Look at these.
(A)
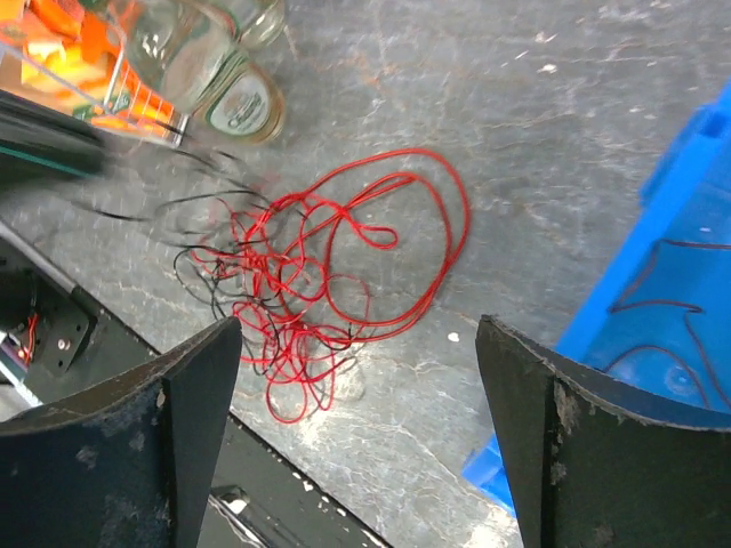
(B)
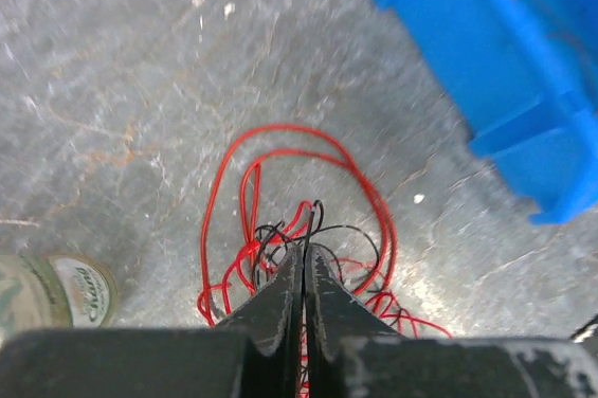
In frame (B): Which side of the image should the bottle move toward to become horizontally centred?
right
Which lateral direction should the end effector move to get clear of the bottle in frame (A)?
right
